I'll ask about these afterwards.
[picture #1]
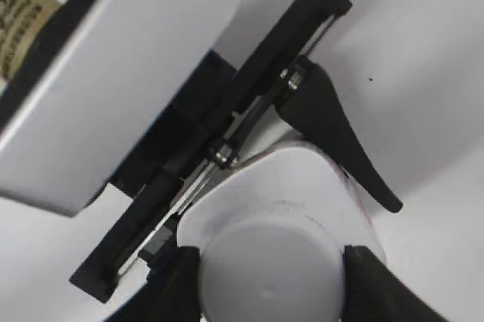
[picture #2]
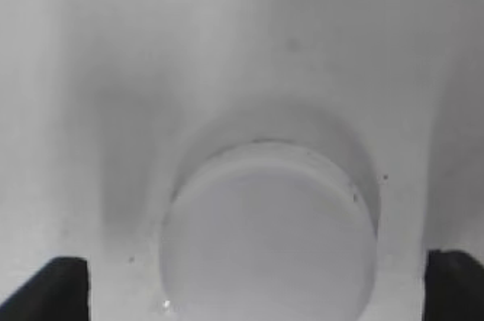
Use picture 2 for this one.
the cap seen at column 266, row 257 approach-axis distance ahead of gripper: 1.0 centimetres
